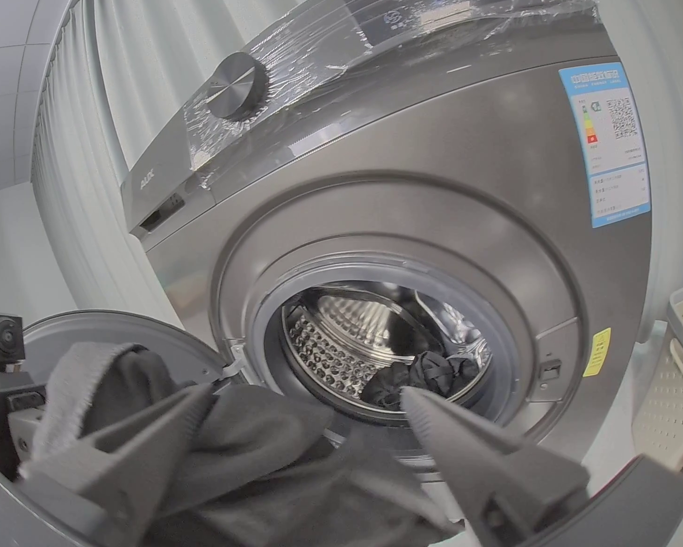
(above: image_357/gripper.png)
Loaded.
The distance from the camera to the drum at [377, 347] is 633 mm.
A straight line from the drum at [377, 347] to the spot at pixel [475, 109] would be 585 mm long.
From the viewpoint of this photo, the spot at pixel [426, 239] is 190 mm away.
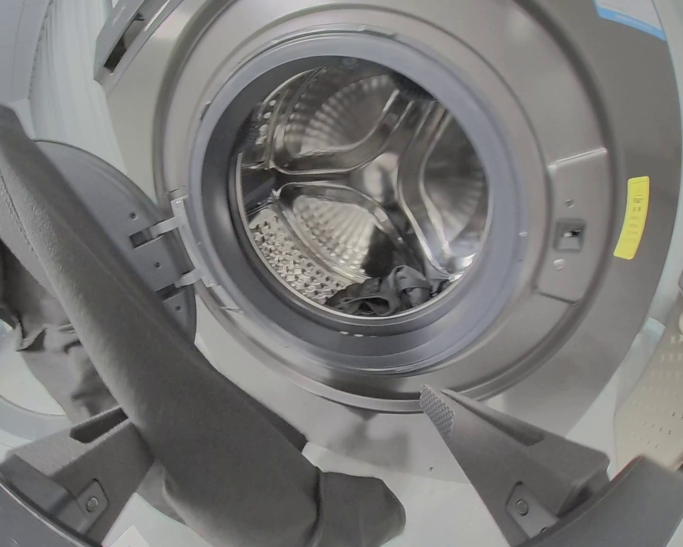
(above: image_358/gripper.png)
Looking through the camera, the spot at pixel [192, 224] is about 259 mm away.
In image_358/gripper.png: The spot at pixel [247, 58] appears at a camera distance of 139 mm.
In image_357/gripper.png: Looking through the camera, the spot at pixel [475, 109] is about 130 mm away.
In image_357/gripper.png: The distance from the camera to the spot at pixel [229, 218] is 224 mm.
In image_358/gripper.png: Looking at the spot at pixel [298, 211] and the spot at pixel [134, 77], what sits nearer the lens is the spot at pixel [134, 77].
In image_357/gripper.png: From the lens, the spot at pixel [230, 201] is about 214 mm away.
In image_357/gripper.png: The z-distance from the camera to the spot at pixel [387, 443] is 336 mm.
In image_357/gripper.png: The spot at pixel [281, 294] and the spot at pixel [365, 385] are 403 mm apart.
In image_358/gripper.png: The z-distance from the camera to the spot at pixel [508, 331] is 185 mm.
